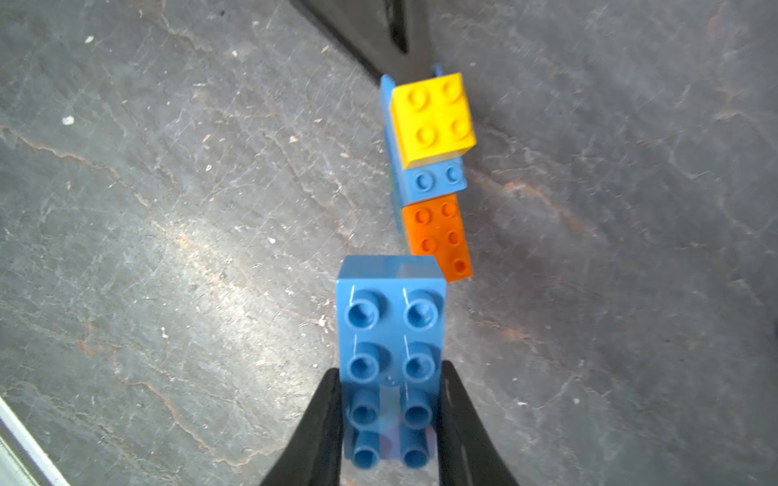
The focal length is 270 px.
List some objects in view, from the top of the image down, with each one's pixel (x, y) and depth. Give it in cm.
1. yellow toy brick: [432, 123], 12.4 cm
2. orange toy brick: [434, 227], 16.1 cm

